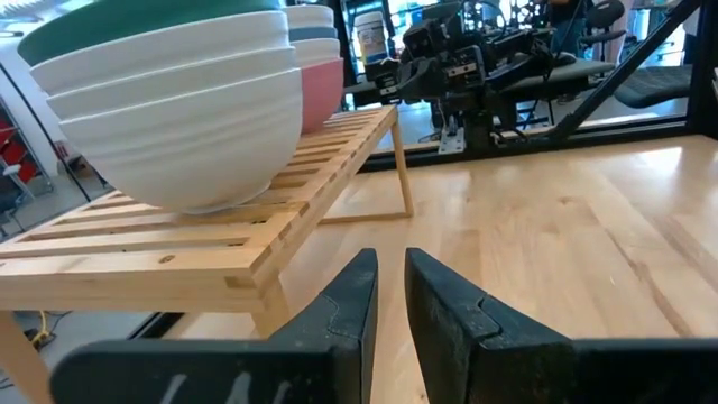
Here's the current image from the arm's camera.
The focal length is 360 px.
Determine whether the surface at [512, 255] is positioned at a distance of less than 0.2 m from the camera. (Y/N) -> N
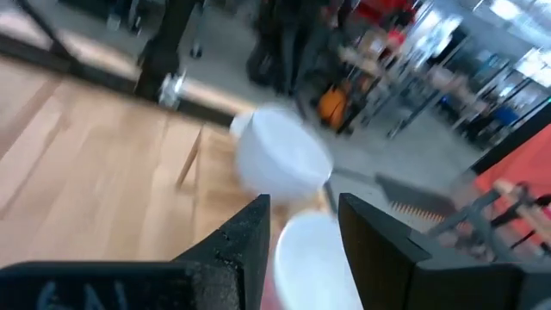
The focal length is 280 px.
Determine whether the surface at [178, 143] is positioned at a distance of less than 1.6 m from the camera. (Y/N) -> Y
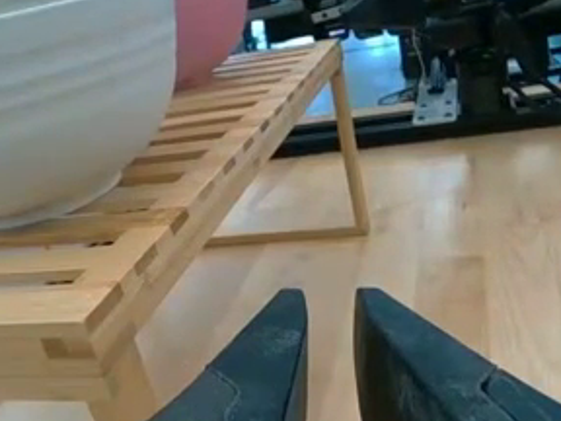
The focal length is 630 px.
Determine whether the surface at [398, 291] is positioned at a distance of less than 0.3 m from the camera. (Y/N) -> N
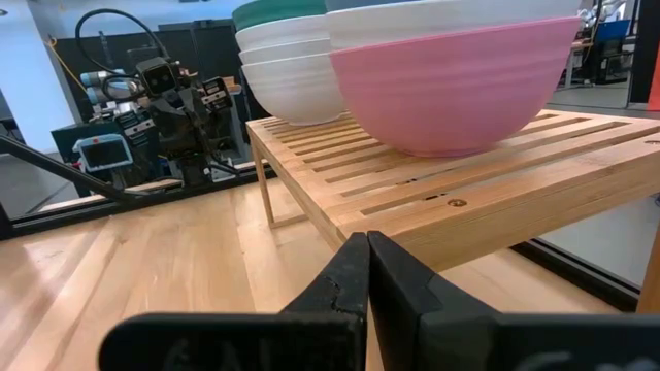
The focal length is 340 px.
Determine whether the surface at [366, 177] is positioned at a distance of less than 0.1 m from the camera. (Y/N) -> N
